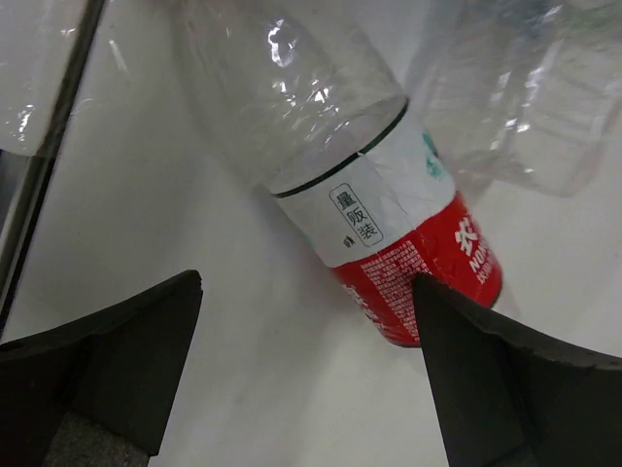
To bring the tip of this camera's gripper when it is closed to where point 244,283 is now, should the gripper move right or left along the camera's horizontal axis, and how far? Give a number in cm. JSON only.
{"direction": "left", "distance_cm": 3.2}

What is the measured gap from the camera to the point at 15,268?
169 mm

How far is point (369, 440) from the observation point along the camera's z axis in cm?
24.5

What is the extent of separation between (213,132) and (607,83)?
0.21 meters

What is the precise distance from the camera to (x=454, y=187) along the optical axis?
144 mm

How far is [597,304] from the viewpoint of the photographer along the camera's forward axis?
0.834 feet

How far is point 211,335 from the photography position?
198 mm

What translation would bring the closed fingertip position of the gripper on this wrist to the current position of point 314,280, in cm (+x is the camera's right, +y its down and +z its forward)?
(0.3, 0.7, 5.3)

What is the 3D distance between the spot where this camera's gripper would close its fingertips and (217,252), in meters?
0.06

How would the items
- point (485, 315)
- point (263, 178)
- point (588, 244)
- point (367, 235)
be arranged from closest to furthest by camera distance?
1. point (485, 315)
2. point (367, 235)
3. point (263, 178)
4. point (588, 244)

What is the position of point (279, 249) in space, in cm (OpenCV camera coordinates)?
(-2.0, 0.9, 19.3)

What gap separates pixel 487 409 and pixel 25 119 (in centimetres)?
18.4

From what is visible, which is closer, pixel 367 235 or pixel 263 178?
pixel 367 235

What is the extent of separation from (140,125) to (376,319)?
0.422ft

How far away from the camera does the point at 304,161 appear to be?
0.14 meters

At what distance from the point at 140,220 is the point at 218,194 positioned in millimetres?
37

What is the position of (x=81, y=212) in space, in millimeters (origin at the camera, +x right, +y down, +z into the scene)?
(-106, -8, 167)

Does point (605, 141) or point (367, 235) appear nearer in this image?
point (367, 235)

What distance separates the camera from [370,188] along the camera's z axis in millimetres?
130

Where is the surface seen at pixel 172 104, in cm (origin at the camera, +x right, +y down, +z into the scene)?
(-6.3, -5.4, 16.2)

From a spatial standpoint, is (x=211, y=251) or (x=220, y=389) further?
(x=220, y=389)

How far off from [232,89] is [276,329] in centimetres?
12.2

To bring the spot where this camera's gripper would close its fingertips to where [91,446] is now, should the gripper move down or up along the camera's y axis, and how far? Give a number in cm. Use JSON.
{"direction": "down", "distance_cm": 2.6}

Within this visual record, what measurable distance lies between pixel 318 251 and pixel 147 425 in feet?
0.26

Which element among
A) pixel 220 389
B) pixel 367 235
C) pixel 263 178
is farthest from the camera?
pixel 220 389

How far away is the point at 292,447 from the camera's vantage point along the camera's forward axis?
0.762ft

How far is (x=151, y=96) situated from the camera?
159 millimetres
